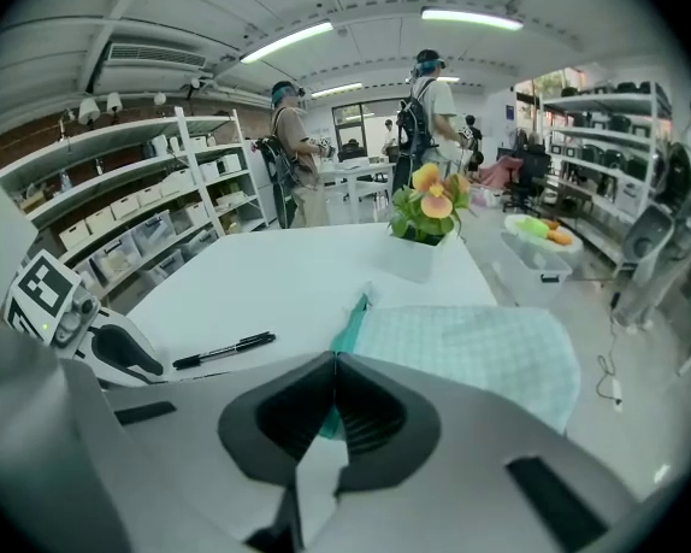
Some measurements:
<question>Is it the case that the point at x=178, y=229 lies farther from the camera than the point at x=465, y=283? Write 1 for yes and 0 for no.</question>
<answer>1</answer>
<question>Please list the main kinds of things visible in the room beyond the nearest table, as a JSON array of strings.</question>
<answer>["people", "backpacks", "shelving units", "storage boxes", "ceiling lights", "table", "office chair", "clear plastic bin"]</answer>
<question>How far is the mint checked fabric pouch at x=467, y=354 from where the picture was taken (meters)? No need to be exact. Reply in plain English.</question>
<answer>Seen from the camera, the mint checked fabric pouch at x=467, y=354 lies at a depth of 0.15 meters.</answer>
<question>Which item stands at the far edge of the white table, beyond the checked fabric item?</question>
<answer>A potted flower</answer>
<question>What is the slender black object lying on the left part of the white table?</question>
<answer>A pen</answer>
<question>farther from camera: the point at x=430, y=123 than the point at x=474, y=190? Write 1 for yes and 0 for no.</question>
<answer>0</answer>
